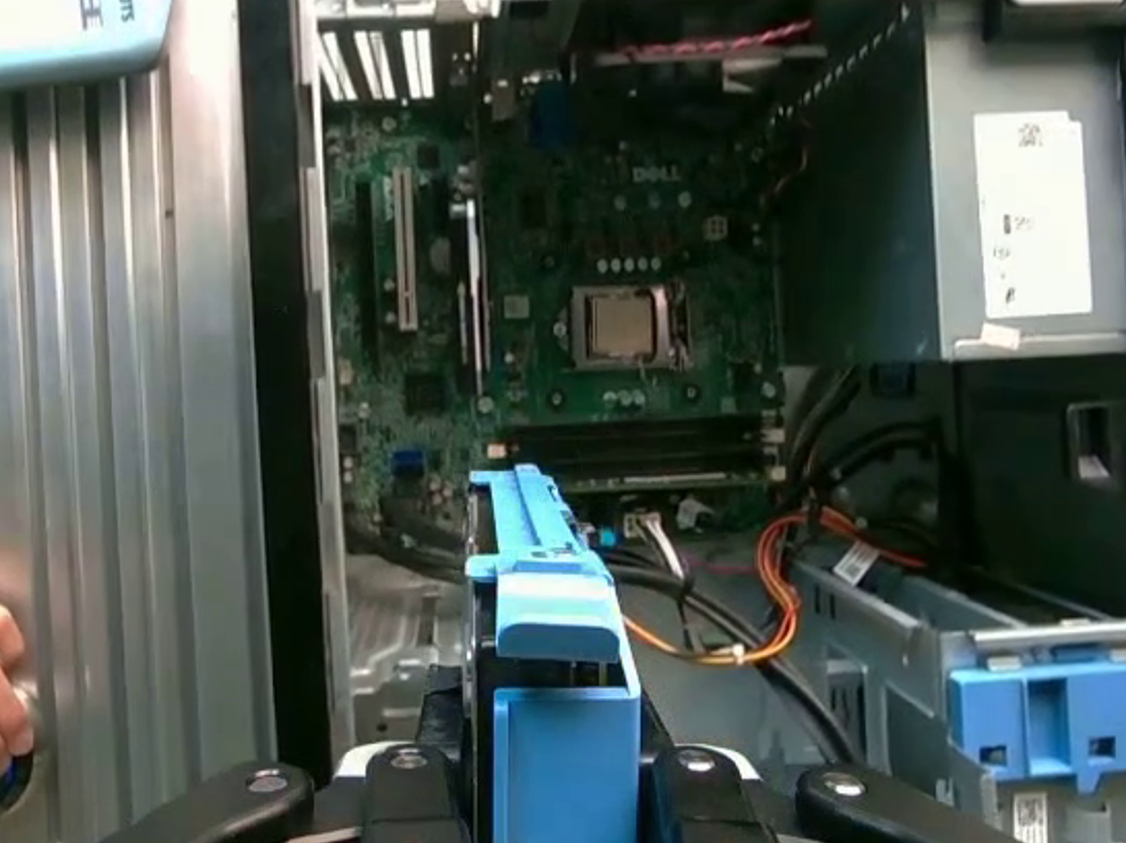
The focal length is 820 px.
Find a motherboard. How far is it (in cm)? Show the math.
Position in the image: (554, 298)
Edge pixels: (545, 85), (563, 486)
Size in pixels = √((563 - 545)² + (486 - 85)²) = 401 px
Physical size ≈ 20.8 cm
Depth = focal length × physical size / size in pixels = 820 × 20.8 / 401 = 42.5 cm
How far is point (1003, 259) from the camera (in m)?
0.313
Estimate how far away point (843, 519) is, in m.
0.418
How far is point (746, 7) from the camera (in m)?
0.302
